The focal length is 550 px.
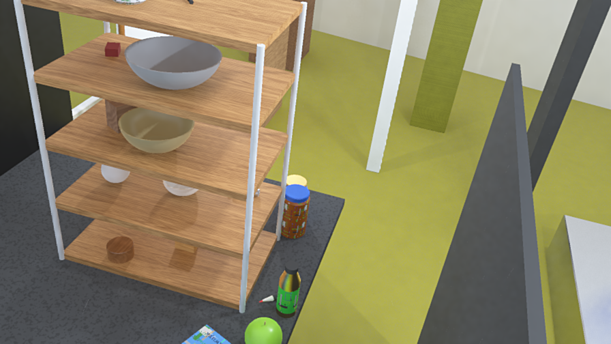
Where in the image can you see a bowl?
(173, 61)

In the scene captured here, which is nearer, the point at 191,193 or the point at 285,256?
the point at 191,193

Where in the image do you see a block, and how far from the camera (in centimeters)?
[112,49], 119.2 centimeters

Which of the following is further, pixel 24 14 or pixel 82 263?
pixel 24 14

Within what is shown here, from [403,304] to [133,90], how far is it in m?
1.558

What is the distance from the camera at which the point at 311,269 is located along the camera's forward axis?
1.427 meters

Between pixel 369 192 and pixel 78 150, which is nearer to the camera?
pixel 78 150

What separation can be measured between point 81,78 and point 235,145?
34.9 cm

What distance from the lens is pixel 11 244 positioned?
4.530 ft

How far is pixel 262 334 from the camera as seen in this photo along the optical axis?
114.9cm

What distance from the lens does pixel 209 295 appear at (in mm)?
1292

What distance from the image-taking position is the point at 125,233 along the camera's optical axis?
143.3cm

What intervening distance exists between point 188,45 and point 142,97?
7.41 inches

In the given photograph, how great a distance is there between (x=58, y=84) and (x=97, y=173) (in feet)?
1.103

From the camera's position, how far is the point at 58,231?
1306 millimetres

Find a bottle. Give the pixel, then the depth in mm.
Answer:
(288, 291), 1233 mm

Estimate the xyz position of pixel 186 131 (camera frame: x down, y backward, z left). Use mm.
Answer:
(-90, -1231, 264)

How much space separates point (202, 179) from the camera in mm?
1132

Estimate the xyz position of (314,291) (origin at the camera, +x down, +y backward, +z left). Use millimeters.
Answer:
(487, -2271, -35)

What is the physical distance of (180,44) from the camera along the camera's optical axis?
118.6 cm
